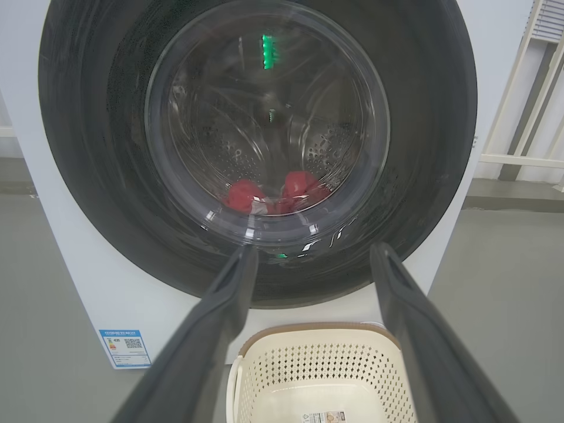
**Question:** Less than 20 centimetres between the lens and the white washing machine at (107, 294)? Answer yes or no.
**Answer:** No

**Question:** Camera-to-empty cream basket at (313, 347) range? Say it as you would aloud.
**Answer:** Fifty-four centimetres

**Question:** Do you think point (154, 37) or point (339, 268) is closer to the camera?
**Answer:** Point (154, 37)

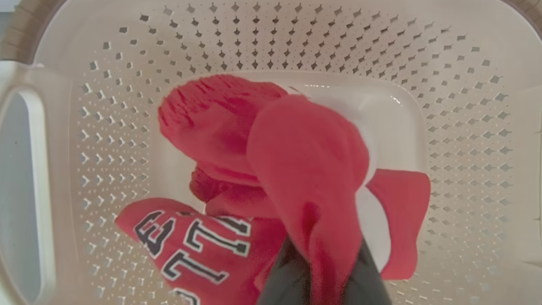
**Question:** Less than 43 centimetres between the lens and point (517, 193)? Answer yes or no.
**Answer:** Yes

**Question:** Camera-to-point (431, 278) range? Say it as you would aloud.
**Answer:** Twenty-one centimetres

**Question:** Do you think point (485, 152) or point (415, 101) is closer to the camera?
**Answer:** Point (485, 152)

